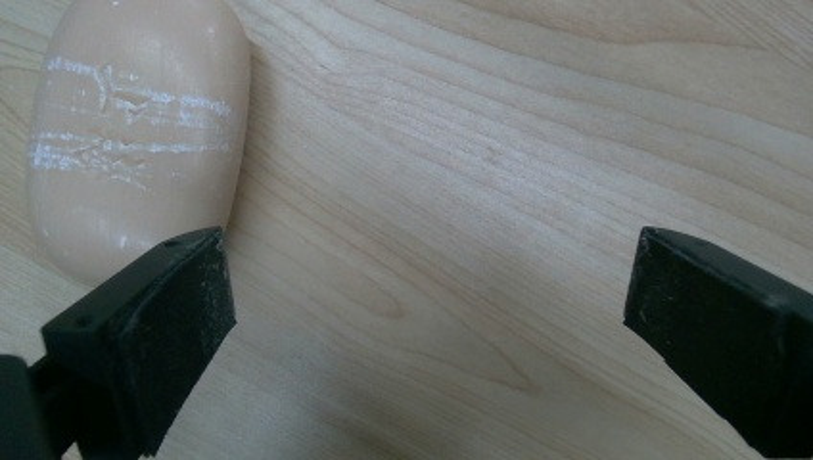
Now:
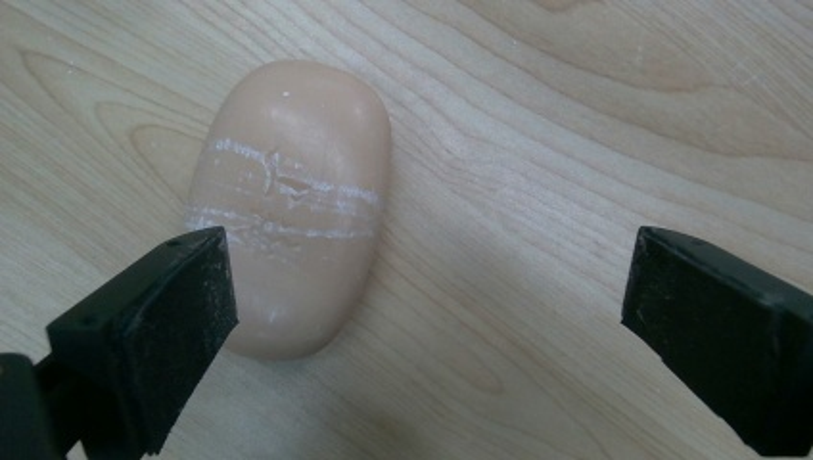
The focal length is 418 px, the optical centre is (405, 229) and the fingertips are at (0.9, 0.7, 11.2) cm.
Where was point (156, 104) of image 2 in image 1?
[10, 44]
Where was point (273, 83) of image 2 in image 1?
out of view
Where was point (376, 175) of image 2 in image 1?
[226, 84]
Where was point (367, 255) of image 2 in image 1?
[225, 172]
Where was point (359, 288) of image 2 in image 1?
[224, 209]
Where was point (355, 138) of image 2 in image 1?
[195, 45]
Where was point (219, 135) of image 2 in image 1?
[51, 55]
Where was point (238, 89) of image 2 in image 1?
[71, 7]
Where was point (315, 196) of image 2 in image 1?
[156, 108]
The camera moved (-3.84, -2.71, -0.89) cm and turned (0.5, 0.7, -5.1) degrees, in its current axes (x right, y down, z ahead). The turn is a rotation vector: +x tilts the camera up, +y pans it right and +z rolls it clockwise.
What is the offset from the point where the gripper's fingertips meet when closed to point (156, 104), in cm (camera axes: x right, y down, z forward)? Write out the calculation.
Same point in image 1: (10, 44)
Lens distortion: small
Without the rotation = (10, 44) rotated by (-0.5, -0.7, 5.1) degrees = (20, 11)
Shift in x = 20 - 156 = -136 px
Pixels from centre = 20 - 405 = -385 px
Depth = (focal length · move right - pixels from centre · move ahead) / shift = (418 · (-3.84) - (-385) · (-0.89)) / (-136) = (-1605.12 - 342.65) / (-136) = -1947.77 / (-136) = 14.3 cm
Right of the camera = (x - centre x) · depth / focal length = (156 - 405) · 14.3 / 418 = -8.5 cm
Down from the camera = (y - centre y) · depth / focal length = (104 - 229) · 14.3 / 418 = -4.3 cm
Offset = (right, down, depth) - fingertips = (-8.5, -4.3, 14.3) - (0.9, 0.7, 11.2) = (-9.4, -5.0, 3.1) cm
If I closed now, would that point be between the fingertips? no
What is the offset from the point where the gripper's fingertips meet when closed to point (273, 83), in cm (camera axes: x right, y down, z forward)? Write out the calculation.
Same point in image 1: out of view, so can't triangulate
Estimated depth ≈ 12.0 cm
Right of the camera = (x - centre x) · depth / focal length = (273 - 405) · 12.0 / 418 = -3.8 cm
Down from the camera = (y - centre y) · depth / focal length = (83 - 229) · 12.0 / 418 = -4.2 cm
Offset = (right, down, depth) - fingertips = (-3.8, -4.2, 12.0) - (0.9, 0.7, 11.2) = (-4.7, -4.9, 0.8) cm
If I closed now, would that point be between the fingertips? no
